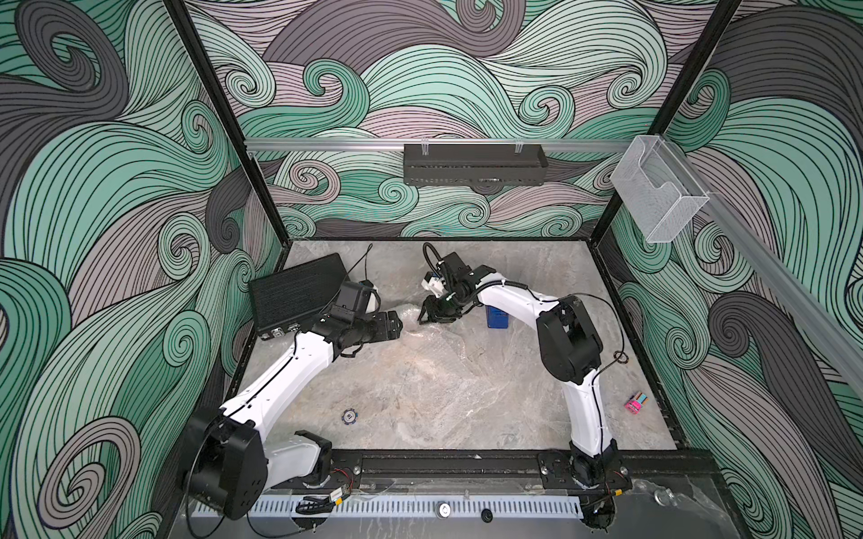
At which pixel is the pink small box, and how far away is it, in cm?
(633, 405), 82.3 cm
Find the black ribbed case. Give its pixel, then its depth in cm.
(284, 302), 98.4 cm
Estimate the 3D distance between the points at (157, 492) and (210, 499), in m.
0.45
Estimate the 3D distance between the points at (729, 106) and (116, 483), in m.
1.46
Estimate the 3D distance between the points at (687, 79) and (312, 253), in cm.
121.5
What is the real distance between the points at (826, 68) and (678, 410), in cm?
78.8
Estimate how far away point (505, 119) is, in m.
0.93
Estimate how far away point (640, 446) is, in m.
0.78
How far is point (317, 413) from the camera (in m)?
0.84
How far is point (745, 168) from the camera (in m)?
0.70
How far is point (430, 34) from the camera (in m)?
0.77
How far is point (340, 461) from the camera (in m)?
0.76
